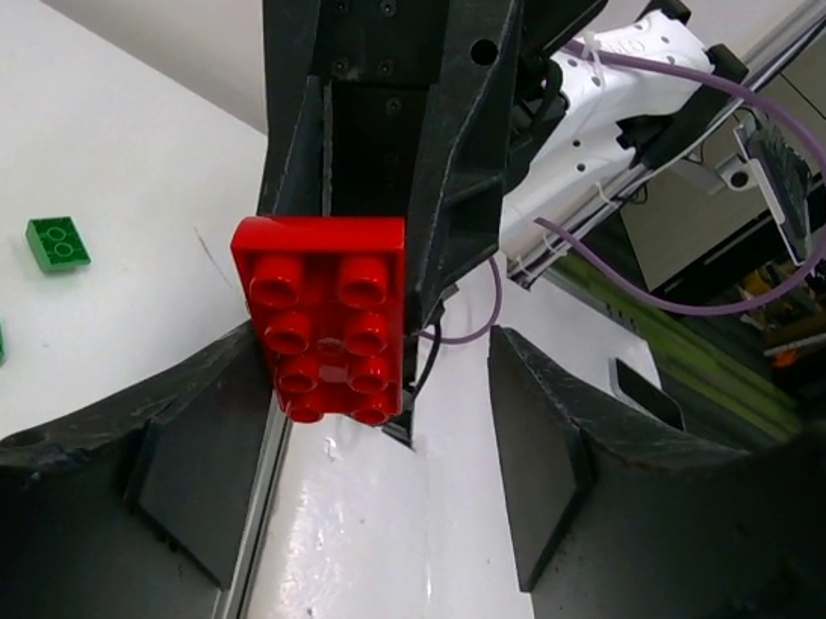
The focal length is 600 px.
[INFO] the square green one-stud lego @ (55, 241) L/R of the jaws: left
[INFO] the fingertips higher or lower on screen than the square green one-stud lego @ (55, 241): lower
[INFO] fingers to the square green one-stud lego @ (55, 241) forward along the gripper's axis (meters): 0.23
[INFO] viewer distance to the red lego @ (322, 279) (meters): 0.11
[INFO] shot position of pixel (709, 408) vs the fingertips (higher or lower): lower
